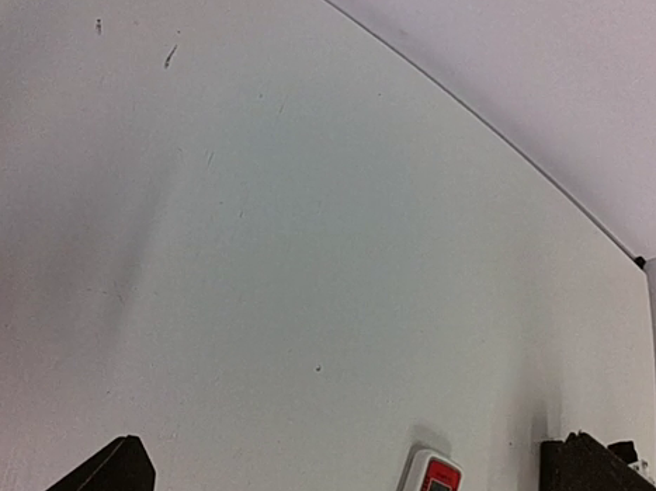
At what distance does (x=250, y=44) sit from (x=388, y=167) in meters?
0.173

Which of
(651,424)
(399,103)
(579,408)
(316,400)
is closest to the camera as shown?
(316,400)

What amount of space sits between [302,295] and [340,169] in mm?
124

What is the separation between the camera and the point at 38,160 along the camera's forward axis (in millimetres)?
262

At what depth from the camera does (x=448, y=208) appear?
0.488 meters

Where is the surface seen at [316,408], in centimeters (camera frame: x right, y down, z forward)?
(-0.9, 11.7, 32.9)

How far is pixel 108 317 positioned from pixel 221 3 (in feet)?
0.950

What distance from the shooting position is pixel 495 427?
0.433 m

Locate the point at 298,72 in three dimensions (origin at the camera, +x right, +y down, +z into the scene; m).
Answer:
(-0.028, -0.158, 0.419)

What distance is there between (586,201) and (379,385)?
596 mm

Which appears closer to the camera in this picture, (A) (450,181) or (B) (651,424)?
(A) (450,181)

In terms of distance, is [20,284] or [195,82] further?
[195,82]

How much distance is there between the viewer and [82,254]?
0.873ft

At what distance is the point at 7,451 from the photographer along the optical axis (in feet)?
0.676

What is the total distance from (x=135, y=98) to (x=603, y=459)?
339 mm

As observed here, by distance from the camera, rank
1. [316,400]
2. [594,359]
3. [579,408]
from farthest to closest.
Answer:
[594,359]
[579,408]
[316,400]

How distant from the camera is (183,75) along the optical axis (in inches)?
13.59

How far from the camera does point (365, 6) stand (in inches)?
19.77

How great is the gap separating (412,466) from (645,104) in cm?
54.8

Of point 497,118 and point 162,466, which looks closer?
point 162,466

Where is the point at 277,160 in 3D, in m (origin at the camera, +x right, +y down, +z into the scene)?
(-0.040, -0.067, 0.375)

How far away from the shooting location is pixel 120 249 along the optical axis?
0.282 meters

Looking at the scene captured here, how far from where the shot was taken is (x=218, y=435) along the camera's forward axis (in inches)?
11.10
